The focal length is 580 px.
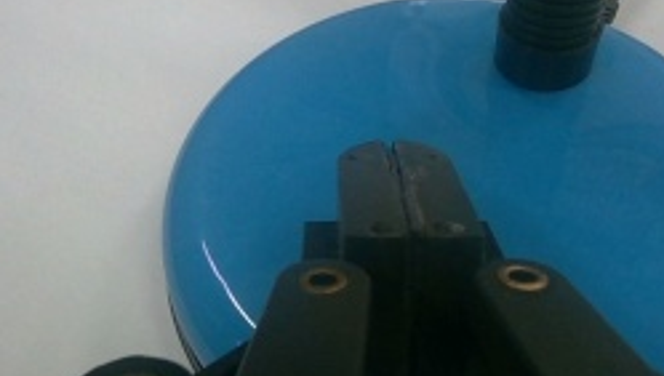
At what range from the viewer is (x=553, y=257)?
114 millimetres

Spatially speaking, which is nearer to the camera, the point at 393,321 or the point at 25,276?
the point at 393,321

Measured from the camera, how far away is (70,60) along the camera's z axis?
20.5 cm

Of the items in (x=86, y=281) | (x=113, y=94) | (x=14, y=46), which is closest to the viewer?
(x=86, y=281)

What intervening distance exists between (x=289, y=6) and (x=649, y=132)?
0.131 metres

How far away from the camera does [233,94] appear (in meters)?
0.150

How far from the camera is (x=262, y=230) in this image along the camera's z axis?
124mm

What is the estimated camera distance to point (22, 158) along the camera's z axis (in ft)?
0.581

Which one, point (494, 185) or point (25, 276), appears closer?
point (494, 185)

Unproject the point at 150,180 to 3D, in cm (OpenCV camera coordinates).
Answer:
(-5.2, -0.2, 16.7)

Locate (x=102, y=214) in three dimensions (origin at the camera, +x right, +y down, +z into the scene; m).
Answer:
(-0.063, 0.007, 0.161)

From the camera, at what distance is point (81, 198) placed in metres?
0.166

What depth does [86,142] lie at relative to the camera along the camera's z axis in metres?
0.179

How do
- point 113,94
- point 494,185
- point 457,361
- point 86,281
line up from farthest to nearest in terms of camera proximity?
point 113,94
point 86,281
point 494,185
point 457,361

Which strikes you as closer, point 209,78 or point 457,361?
point 457,361

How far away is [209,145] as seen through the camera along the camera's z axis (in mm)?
140

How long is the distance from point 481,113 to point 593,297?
0.051m

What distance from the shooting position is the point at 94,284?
14.8 centimetres

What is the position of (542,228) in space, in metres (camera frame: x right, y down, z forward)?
(0.043, 0.008, 0.118)

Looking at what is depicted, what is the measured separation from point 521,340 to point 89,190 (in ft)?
0.457

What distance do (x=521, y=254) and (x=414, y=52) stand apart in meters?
0.065

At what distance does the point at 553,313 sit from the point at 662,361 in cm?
5.3

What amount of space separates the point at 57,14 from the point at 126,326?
0.141 metres
